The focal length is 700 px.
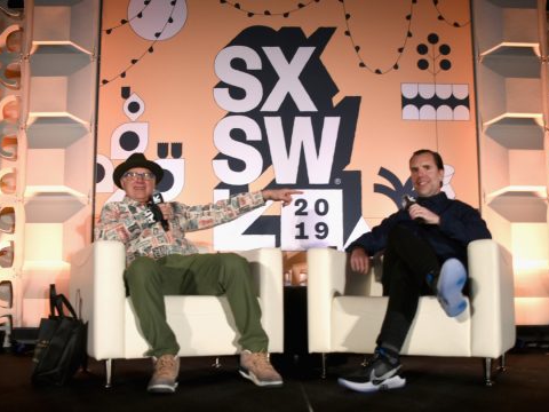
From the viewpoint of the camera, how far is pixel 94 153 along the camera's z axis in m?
4.83

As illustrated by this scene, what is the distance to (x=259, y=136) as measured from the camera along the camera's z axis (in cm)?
493

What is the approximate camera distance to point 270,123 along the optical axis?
4947 mm

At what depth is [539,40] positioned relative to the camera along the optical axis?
4865 millimetres

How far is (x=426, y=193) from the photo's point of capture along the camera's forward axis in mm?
3443

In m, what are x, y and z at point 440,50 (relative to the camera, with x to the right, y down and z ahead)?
(1.21, -1.13, 5.04)

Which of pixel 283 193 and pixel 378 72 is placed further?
pixel 378 72

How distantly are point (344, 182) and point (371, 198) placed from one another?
0.22m

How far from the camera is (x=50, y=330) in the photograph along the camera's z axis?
3.09 m

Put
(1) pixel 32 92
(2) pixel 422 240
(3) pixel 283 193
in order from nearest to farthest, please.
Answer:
(2) pixel 422 240, (3) pixel 283 193, (1) pixel 32 92

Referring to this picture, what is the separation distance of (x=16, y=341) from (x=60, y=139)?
1384 mm

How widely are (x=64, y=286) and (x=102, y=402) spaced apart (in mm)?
2344

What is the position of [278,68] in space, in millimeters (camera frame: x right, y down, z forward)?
(29, -986, 4993)

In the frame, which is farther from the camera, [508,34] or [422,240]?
[508,34]

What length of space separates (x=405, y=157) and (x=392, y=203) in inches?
13.4

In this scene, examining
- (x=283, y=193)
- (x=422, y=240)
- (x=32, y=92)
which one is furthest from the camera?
(x=32, y=92)

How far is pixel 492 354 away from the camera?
2.87m

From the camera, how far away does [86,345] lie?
3.17 meters

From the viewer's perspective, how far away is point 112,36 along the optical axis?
16.6 feet

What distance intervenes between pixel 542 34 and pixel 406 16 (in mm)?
964

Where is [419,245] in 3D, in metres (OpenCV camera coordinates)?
(0.60, 0.16, 2.86)

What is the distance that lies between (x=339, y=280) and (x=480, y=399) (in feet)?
3.40
